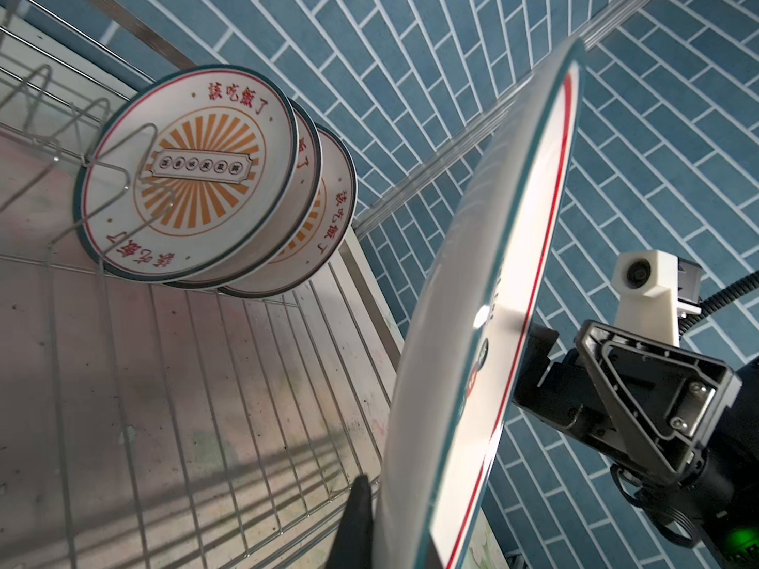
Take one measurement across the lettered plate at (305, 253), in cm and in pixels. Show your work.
Physical size: about 15.4 cm
Edge pixels: (261, 297), (348, 152)
Size in the image = sqrt((348 - 261)^2 + (297 - 152)^2) = 169 px
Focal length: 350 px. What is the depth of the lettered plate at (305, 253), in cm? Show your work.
Distance from the camera = focal length * physical size / size in the image = 350 * 15.4 / 169 = 31.9 cm
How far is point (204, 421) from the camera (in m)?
0.276
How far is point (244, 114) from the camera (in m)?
0.284
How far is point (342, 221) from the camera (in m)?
0.324
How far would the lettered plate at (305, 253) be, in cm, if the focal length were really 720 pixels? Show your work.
Distance from the camera = focal length * physical size / size in the image = 720 * 15.4 / 169 = 65.6 cm
